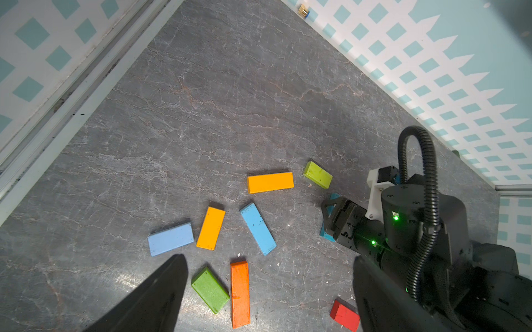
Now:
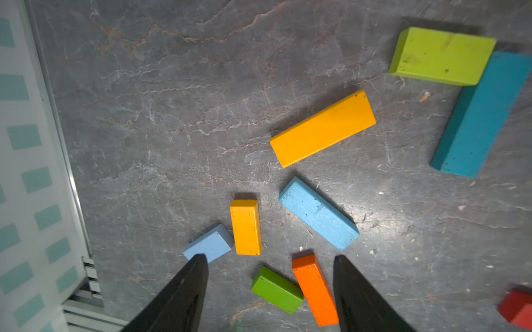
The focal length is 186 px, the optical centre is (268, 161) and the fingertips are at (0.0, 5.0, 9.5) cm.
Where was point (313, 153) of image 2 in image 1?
[265, 191]
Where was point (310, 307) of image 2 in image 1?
[232, 308]
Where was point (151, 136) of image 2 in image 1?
[172, 145]
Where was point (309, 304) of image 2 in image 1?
[232, 305]
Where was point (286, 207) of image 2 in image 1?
[241, 221]
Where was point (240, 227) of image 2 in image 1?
[209, 224]
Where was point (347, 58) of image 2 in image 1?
[287, 158]
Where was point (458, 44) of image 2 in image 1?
[323, 172]
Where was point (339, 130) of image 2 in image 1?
[278, 184]
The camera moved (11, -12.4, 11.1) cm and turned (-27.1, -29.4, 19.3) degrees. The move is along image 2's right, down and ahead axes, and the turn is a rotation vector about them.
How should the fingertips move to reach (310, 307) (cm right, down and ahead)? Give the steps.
Same point in image 1: (232, 308)
Lens distortion: small
Corrected for the turn = (232, 308) rotated by (27.1, 29.4, -19.3) degrees = (359, 192)
Shift in y = 192 − 307 = -115 px
Pixels from centre = 192 − 161 = 31 px
Depth = (focal length × move down − pixels from centre × move ahead) / shift = (186 × (-12.4) − 31 × 11.1) / (-115) = (-2306.4 − 344.1) / (-115) = -2650.5 / (-115) = 23.0 cm
Right of the camera ≈ 5.2 cm
Down from the camera ≈ 17.0 cm
From the fingertips = (right, down, depth) − fingertips = (5.2, 17.0, 23.0) − (0.0, 5.0, 9.5) = (5.2, 12.0, 13.5) cm
Would closing now pinch that exact spot? no
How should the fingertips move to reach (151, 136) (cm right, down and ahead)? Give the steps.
Same point in image 1: (172, 145)
Lens distortion: small
Corrected for the turn = (172, 145) rotated by (27.1, 29.4, -19.3) degrees = (255, 72)
Shift in x = 255 − 151 = 104 px
Pixels from centre = 255 − 268 = -13 px
Depth = (focal length × move right − pixels from centre × move ahead) / shift = (186 × 11 − (-13) × 11.1) / 104 = (2046 − (-144.3)) / 104 = 2190.3 / 104 = 21.1 cm
Right of the camera ≈ -13.3 cm
Down from the camera ≈ -2.6 cm
From the fingertips = (right, down, depth) − fingertips = (-13.3, -2.6, 21.1) − (0.0, 5.0, 9.5) = (-13.3, -7.6, 11.6) cm
Would closing now pinch that exact spot? no
